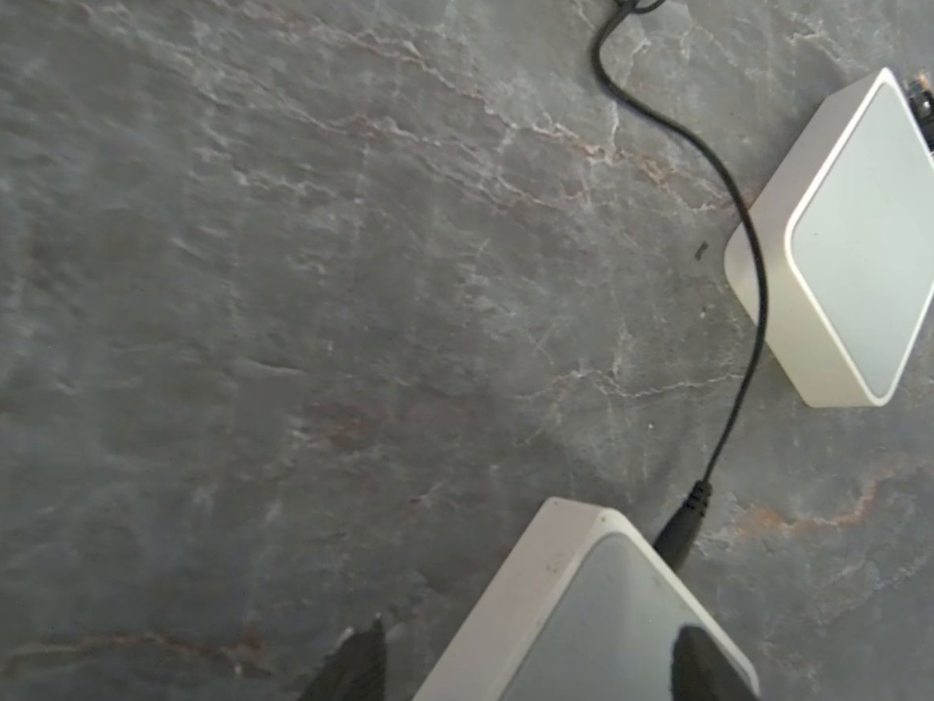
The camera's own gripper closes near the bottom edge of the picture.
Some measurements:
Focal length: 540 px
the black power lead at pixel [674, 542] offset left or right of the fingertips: Right: 41 mm.
